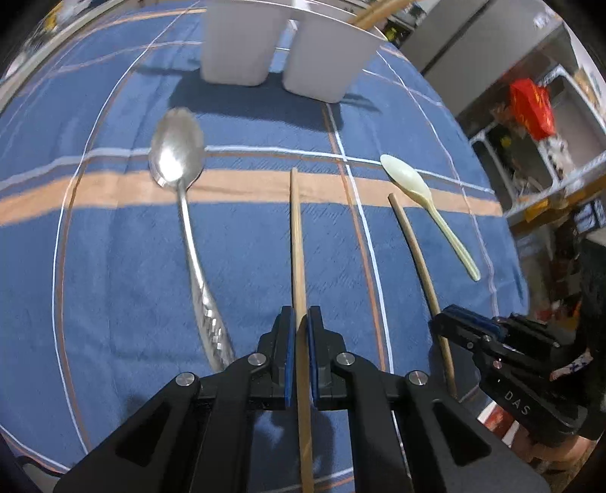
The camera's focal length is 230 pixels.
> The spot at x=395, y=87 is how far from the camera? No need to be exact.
It's 28 cm away.
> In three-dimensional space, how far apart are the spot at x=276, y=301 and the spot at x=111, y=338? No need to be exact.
About 10 cm, straight-line.
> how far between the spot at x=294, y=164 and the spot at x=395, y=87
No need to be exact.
Straight line: 28 cm.
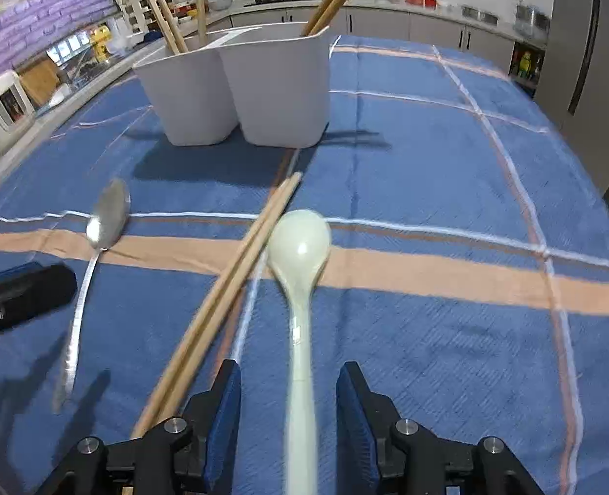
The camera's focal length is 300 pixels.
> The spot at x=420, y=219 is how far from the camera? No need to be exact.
It's 18 cm away.
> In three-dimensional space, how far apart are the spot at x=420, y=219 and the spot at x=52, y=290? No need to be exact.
About 20 cm, straight-line.
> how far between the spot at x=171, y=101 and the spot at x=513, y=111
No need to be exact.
Straight line: 38 cm.
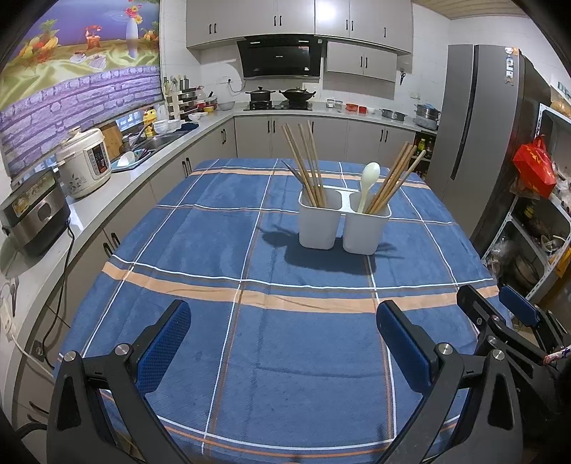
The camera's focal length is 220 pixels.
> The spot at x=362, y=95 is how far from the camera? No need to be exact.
It's 211 cm away.
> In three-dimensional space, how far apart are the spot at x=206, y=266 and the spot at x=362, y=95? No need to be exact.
About 270 cm, straight-line.
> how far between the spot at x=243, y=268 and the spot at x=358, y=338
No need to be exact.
Straight line: 21 cm.
